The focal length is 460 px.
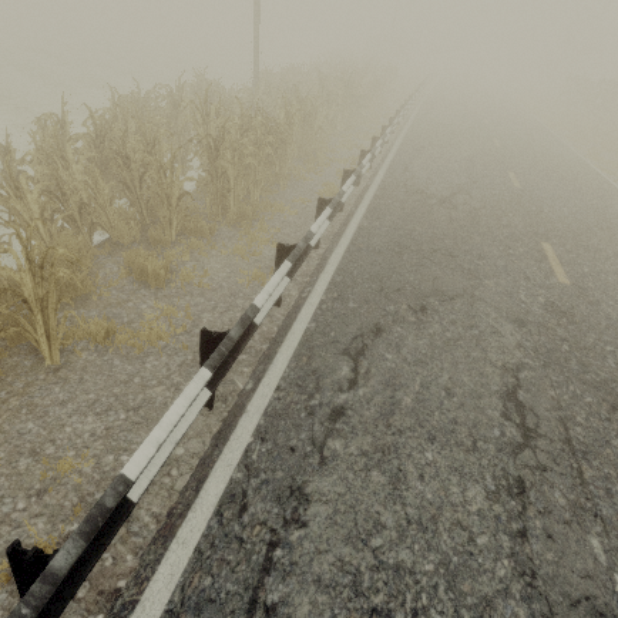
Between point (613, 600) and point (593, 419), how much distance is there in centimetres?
188

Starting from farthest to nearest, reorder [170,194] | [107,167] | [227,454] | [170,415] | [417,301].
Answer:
[107,167] → [170,194] → [417,301] → [227,454] → [170,415]

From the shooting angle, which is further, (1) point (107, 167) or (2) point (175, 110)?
(2) point (175, 110)

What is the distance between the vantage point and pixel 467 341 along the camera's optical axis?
18.3 ft

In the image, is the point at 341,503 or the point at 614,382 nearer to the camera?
the point at 341,503

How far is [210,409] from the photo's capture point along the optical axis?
441cm

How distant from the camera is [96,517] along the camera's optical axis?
2467mm

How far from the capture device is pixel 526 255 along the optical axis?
26.4 ft

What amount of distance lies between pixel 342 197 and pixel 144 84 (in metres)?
20.1

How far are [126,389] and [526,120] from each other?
2843cm

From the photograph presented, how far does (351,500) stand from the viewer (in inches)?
142

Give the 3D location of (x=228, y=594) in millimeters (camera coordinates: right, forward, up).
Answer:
(-500, 2998, -1768)

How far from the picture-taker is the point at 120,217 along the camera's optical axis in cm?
731

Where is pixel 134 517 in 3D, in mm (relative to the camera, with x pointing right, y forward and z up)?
(-1276, 3485, -1511)

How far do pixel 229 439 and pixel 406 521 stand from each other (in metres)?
1.57

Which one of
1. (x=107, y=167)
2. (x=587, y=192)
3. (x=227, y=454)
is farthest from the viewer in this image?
(x=587, y=192)

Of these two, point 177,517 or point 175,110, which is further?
point 175,110

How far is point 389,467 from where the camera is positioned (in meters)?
3.90

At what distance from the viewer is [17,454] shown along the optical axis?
383cm

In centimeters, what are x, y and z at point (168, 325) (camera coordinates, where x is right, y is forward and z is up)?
(-167, 551, -17)

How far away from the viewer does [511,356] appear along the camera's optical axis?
5.39 metres
